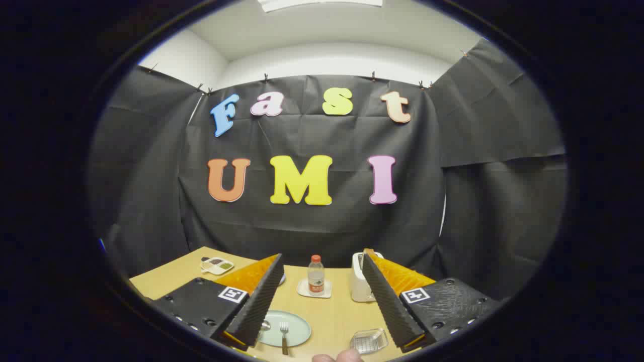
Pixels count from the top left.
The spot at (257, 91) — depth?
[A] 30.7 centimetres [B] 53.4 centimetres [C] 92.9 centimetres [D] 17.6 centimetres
[C]
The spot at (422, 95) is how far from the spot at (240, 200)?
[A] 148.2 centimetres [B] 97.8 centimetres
[A]
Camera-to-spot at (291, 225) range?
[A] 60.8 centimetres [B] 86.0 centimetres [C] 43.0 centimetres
[B]
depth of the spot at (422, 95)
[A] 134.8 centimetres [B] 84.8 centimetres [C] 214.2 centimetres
[B]
